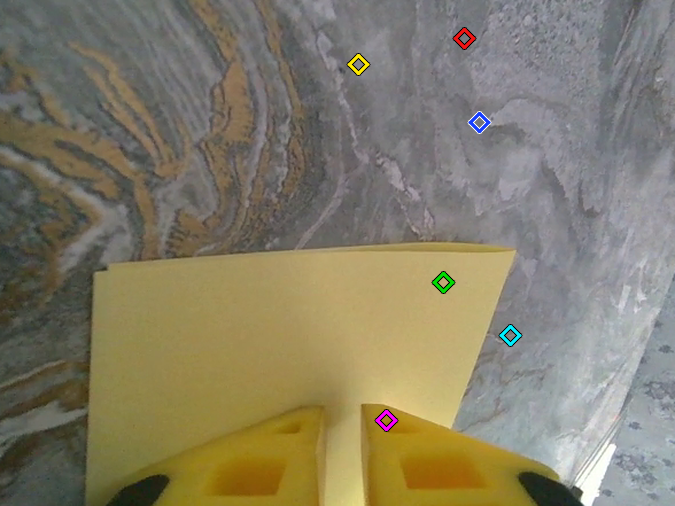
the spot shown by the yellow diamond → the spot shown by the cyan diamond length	12.3 cm
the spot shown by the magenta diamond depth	8.1 cm
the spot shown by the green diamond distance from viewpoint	10.6 cm
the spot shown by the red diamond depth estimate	8.8 cm
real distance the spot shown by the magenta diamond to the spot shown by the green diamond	3.8 cm
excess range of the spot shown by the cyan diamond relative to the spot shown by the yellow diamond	9.1 cm
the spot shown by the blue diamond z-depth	10.2 cm
